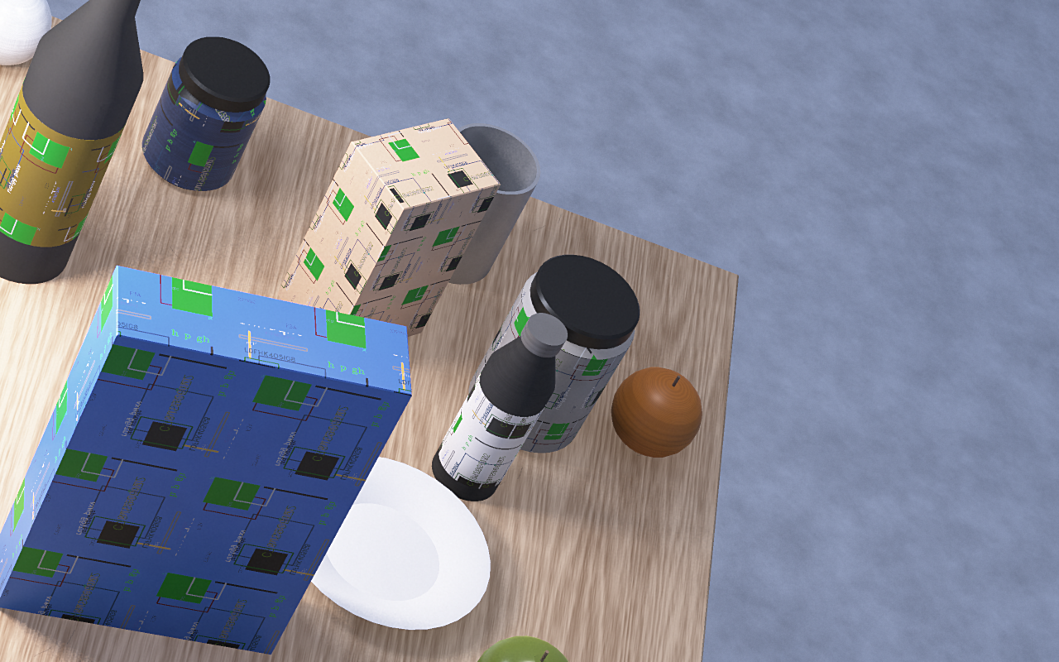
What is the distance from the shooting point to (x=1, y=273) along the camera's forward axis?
239.0cm

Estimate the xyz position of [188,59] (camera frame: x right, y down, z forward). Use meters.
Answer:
(-0.252, -0.200, 2.470)

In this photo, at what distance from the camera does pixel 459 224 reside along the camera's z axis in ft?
7.938

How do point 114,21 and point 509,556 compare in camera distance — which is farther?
point 509,556

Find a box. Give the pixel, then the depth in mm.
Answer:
(200,461), 2103 mm

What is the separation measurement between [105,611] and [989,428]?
5.472 feet

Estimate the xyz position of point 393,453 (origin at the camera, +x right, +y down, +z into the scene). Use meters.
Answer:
(-0.099, 0.088, 2.425)

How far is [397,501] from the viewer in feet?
7.823

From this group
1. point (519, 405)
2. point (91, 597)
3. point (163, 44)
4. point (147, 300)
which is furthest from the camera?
point (163, 44)

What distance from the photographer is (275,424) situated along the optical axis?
2.082 m

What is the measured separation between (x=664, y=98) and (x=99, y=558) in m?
1.784

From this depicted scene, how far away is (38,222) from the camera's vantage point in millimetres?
2353

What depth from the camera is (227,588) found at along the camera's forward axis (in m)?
2.199

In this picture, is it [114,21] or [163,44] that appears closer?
[114,21]

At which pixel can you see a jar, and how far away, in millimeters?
[206,114], 2466 millimeters

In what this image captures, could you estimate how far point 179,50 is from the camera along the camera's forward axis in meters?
3.583

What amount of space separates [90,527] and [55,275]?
0.322m

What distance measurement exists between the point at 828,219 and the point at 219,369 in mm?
1855

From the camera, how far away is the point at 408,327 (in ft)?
8.196
